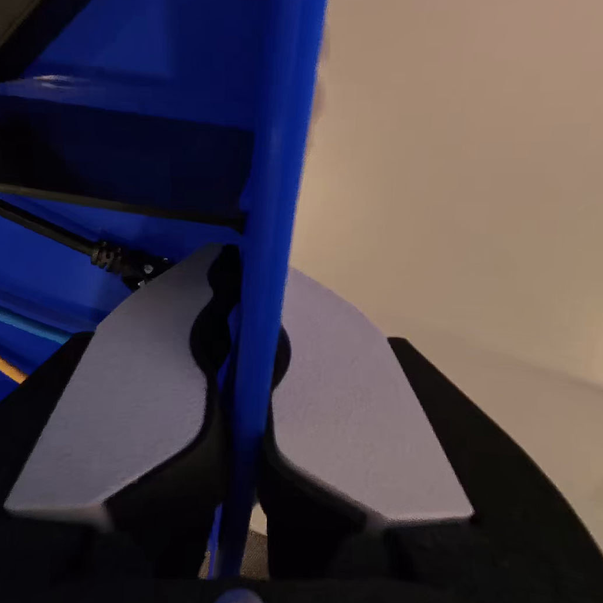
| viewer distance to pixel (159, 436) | 7.0 centimetres |
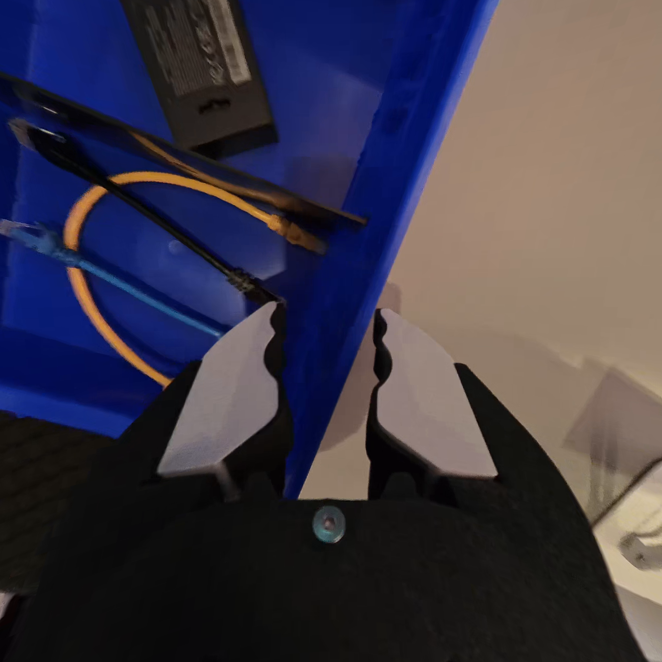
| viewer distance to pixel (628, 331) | 22.8 centimetres |
